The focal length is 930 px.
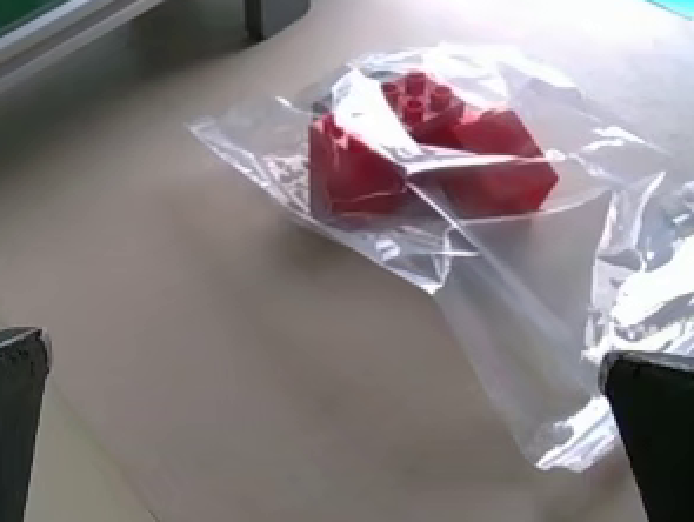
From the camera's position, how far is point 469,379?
0.307 meters

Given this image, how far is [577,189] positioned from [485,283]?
2.78 inches

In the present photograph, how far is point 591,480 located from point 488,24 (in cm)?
27.4

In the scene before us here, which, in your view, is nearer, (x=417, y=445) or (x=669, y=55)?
(x=417, y=445)

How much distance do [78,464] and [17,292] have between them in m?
0.090

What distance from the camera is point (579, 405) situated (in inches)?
11.69

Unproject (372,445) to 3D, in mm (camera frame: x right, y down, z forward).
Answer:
(8, 57, 287)

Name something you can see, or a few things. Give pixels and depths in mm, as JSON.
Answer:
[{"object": "table", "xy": [229, 464], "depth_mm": 283}]

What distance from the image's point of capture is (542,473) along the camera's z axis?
0.279m

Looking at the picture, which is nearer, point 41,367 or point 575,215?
point 41,367

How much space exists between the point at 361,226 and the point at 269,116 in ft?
0.305

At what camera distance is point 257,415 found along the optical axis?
298 millimetres

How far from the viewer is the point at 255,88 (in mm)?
451

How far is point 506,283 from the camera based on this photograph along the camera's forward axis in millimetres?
332

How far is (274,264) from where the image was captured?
0.355 m

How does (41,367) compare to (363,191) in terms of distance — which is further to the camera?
(363,191)

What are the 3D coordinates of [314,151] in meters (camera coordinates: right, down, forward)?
(-0.013, -0.042, 0.366)

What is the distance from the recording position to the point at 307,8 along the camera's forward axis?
1.659 ft
